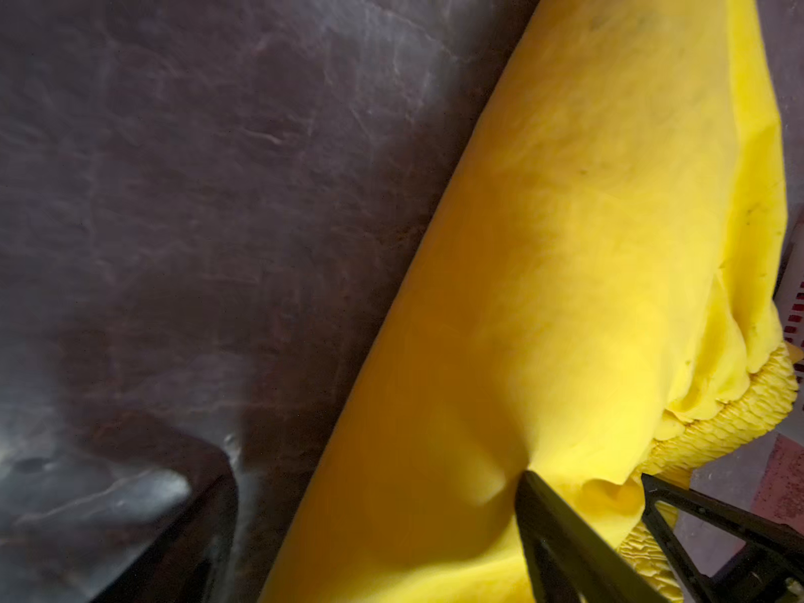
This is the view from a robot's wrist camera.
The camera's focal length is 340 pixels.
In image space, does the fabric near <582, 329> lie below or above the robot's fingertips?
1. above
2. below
1
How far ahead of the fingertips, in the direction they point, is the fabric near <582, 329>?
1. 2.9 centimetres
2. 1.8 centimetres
2
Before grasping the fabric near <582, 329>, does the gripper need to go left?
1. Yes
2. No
2
